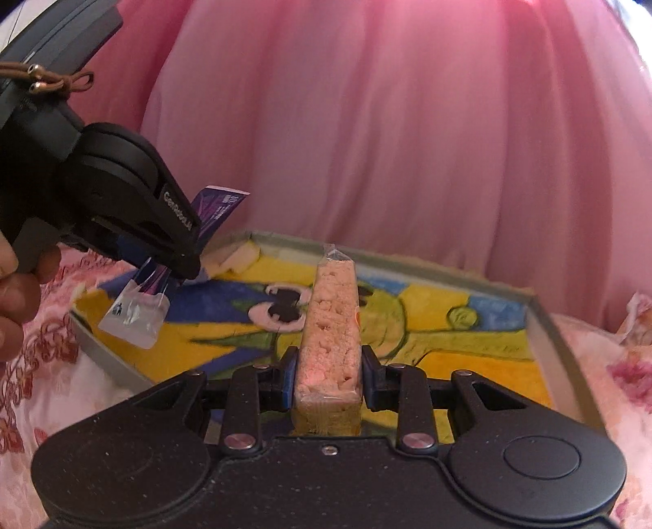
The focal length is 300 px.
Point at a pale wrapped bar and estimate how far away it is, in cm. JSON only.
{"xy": [332, 325], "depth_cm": 13.1}
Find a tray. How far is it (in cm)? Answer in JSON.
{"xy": [558, 337], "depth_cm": 20.5}
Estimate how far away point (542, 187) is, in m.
0.369
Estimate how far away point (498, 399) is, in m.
0.073
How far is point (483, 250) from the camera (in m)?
0.416
